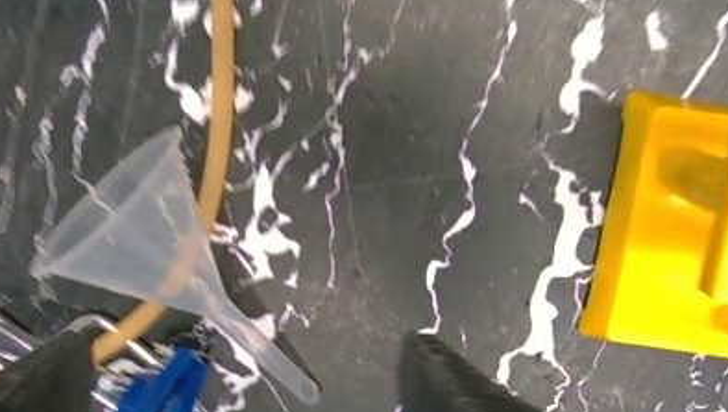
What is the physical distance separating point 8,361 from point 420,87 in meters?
0.180

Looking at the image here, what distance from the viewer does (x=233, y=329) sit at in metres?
0.277

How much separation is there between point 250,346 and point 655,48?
0.162 metres

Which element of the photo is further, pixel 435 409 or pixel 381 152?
pixel 381 152

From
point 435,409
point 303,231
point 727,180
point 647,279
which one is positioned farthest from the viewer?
point 303,231

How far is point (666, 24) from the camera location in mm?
253

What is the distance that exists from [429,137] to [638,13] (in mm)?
72

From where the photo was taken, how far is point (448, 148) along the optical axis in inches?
10.41

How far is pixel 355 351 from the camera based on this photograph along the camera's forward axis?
0.915 feet

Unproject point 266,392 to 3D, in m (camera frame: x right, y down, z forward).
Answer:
(-0.035, 0.067, 0.284)

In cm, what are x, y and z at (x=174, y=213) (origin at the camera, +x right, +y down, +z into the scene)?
(-6.5, 0.3, 26.7)

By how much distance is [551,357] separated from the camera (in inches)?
10.78

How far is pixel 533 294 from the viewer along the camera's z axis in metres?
0.271

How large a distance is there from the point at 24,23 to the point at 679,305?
23.2 centimetres

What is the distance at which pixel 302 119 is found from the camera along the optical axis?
266 millimetres

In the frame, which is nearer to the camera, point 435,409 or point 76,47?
point 435,409

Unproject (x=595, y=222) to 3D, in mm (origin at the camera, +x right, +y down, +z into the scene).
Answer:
(73, 6, 265)

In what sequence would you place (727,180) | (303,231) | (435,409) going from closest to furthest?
(435,409) → (727,180) → (303,231)

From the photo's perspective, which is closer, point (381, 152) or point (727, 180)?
point (727, 180)

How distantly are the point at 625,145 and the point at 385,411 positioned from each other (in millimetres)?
166

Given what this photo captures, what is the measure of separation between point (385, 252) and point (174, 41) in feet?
0.326

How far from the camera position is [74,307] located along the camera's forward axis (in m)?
0.284

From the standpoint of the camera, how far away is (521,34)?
0.843ft
